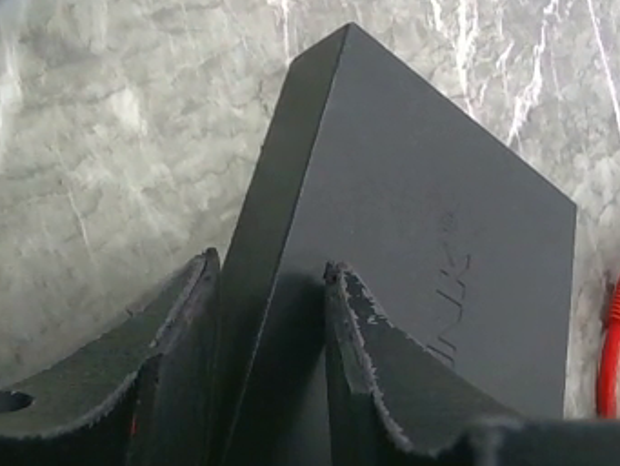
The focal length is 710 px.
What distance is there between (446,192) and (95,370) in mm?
112

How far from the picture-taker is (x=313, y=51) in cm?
18.3

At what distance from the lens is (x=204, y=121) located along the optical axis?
0.571 ft

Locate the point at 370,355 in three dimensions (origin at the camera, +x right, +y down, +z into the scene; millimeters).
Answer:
(8, 16, 95)

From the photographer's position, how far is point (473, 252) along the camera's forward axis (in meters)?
0.179

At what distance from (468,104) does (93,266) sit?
0.484 feet

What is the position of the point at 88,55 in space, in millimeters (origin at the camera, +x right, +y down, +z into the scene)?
(-50, -40, 158)

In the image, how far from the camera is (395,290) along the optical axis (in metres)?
0.161

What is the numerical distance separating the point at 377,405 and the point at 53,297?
87 millimetres

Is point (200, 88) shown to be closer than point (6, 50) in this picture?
No

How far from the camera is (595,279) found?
0.269m

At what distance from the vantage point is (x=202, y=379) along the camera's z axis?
0.120 metres

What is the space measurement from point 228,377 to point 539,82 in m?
0.196

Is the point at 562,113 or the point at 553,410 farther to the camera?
the point at 562,113

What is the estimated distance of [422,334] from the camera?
0.163 metres

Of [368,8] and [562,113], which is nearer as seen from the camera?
[368,8]

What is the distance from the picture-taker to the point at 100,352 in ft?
0.310

